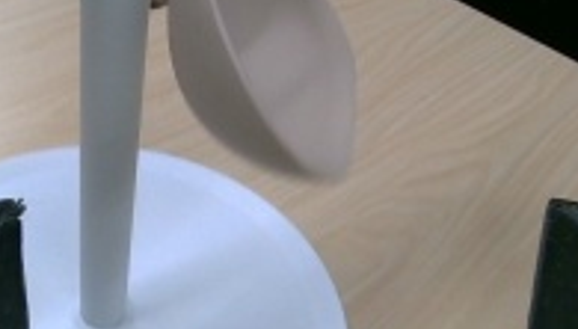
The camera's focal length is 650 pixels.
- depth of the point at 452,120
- 0.45 metres
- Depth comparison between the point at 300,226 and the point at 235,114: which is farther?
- The point at 300,226
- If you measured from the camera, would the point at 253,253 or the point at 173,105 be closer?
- The point at 253,253
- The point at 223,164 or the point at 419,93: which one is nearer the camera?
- The point at 223,164
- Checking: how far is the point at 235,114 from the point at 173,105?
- 0.25 metres
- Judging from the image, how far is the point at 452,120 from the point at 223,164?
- 0.17 metres
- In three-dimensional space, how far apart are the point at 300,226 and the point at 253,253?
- 0.04 metres
